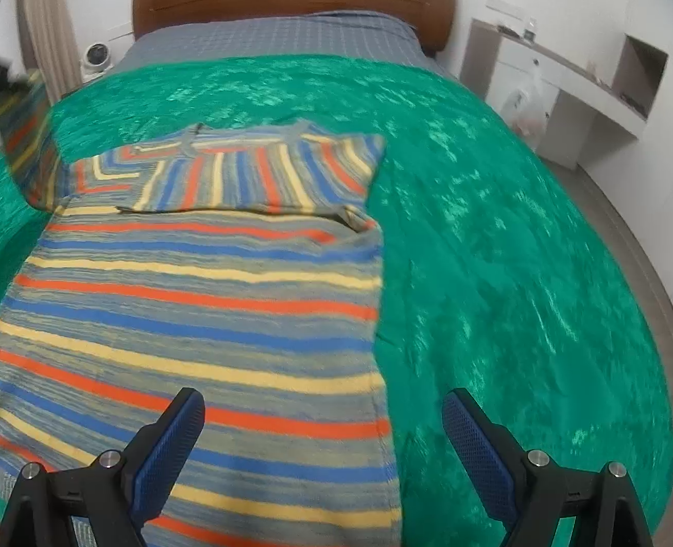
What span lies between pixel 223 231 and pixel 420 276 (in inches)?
6.86

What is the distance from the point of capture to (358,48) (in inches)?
41.56

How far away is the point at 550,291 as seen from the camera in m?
0.263

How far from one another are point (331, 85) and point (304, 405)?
66.3 centimetres

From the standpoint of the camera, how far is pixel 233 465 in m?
0.144

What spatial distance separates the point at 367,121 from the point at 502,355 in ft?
1.339

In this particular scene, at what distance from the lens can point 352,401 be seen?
0.565 ft

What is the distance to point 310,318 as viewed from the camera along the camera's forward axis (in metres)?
0.207

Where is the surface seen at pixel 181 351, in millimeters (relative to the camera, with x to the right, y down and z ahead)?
(-100, 49, 183)

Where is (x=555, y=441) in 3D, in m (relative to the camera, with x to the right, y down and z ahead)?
(0.165, 0.118, 0.167)

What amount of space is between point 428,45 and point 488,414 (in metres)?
1.857

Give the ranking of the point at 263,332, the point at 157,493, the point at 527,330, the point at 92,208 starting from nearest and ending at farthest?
the point at 157,493, the point at 263,332, the point at 527,330, the point at 92,208

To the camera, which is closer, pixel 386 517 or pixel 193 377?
pixel 386 517

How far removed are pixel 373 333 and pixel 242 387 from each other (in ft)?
0.300

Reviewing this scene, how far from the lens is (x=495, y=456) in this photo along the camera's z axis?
6.7 cm

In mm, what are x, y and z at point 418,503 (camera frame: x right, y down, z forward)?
(51, 134, 146)

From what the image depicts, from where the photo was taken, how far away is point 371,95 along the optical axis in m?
0.580

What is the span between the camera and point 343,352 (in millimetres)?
190

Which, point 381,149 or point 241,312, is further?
point 381,149

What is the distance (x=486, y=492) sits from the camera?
6.7cm

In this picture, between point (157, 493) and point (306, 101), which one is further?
point (306, 101)

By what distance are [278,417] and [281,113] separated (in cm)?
46.6

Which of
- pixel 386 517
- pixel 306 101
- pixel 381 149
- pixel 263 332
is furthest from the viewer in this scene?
pixel 306 101
